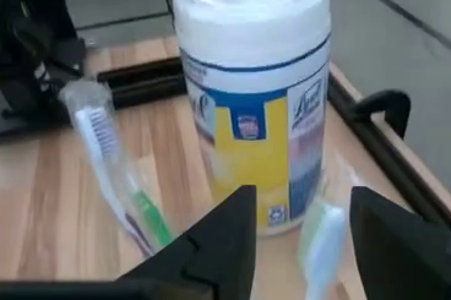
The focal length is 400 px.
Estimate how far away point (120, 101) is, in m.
0.52
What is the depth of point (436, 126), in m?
1.77
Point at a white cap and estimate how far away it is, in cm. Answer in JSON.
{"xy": [250, 4], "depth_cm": 24.2}
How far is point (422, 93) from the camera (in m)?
1.97
